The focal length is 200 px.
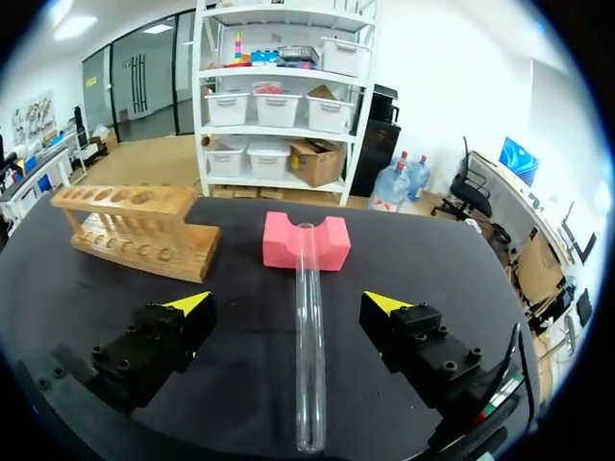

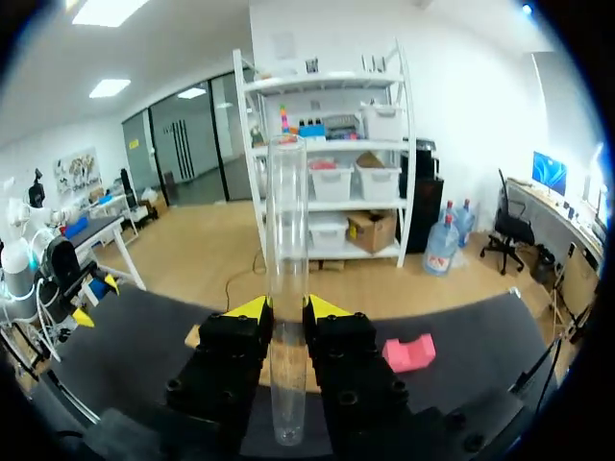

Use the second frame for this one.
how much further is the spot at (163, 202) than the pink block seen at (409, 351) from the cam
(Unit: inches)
127.4 in
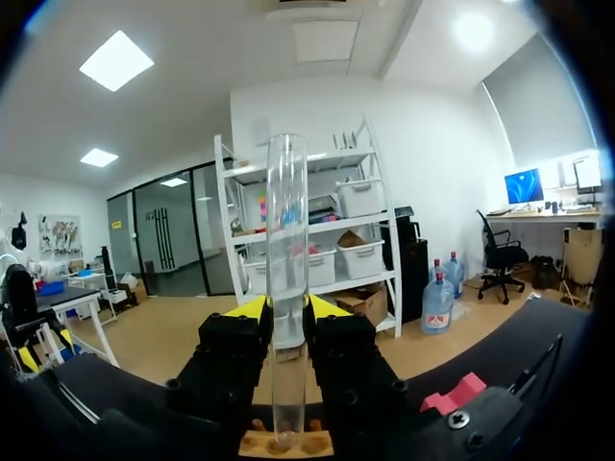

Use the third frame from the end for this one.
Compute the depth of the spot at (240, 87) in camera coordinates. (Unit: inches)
54.7 in
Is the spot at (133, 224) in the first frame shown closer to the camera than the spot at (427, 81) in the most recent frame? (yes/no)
yes
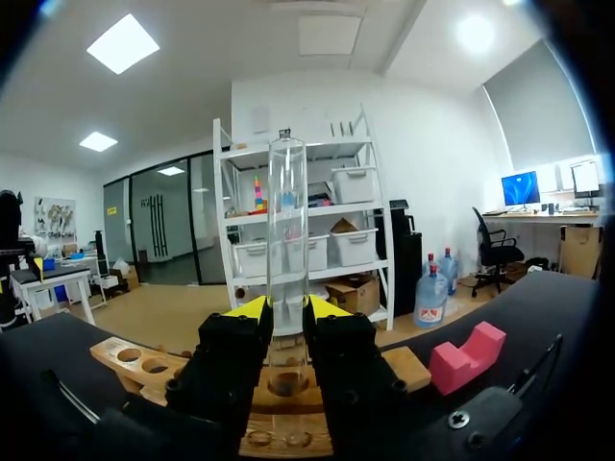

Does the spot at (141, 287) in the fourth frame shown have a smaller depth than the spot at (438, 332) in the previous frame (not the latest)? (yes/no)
no
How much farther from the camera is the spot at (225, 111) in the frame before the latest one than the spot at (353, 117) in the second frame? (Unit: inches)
39.0 in
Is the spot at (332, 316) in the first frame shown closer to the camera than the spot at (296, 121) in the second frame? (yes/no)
yes
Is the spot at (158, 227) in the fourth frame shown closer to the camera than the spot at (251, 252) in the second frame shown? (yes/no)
no
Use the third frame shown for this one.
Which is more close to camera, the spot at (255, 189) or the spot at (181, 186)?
the spot at (255, 189)
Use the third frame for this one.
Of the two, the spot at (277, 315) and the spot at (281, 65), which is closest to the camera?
the spot at (277, 315)
